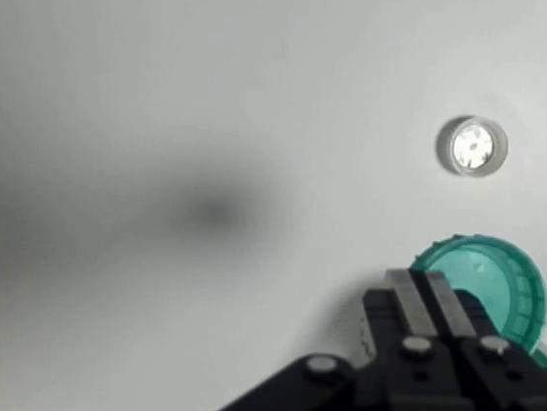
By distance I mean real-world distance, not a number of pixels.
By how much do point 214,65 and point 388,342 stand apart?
0.20 meters

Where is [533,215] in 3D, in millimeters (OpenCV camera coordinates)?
(124, 5, 315)

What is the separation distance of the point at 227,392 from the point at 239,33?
167mm

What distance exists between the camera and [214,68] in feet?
0.97

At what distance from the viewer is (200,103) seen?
11.73 inches

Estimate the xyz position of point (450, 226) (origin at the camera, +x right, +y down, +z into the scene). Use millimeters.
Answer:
(84, 10, 313)

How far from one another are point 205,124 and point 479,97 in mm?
125

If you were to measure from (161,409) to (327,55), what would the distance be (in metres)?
0.18

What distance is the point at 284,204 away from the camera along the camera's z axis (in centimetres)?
30.6

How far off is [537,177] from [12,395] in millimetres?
267

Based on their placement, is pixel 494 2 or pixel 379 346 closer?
pixel 379 346

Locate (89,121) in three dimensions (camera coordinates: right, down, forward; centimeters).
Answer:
(-8.0, -3.6, 29.6)

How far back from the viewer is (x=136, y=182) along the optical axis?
0.30 metres

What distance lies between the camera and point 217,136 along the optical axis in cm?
30.0

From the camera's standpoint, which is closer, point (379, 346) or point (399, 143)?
point (379, 346)

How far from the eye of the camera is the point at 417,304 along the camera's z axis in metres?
0.14

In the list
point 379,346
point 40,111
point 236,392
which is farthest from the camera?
point 236,392

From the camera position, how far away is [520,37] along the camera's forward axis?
0.990ft

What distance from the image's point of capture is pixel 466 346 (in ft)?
0.41

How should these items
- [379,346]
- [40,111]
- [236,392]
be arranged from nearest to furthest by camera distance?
[379,346]
[40,111]
[236,392]

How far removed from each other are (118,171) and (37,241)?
4.9 cm

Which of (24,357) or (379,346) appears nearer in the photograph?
(379,346)

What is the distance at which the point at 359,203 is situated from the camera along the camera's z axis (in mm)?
308
